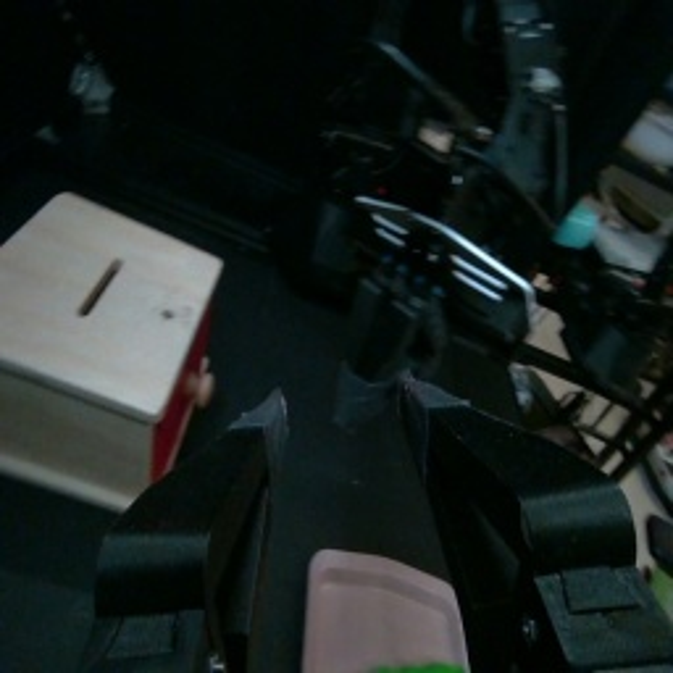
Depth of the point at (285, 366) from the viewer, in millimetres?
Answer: Depth: 497 millimetres.
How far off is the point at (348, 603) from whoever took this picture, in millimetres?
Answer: 362 millimetres, roughly.
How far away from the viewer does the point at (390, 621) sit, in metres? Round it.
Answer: Close to 0.37 metres.
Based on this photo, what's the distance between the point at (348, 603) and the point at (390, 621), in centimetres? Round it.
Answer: It's about 4 centimetres.
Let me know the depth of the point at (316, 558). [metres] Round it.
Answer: 0.36 metres or so.
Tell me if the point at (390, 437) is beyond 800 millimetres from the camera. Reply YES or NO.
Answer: NO
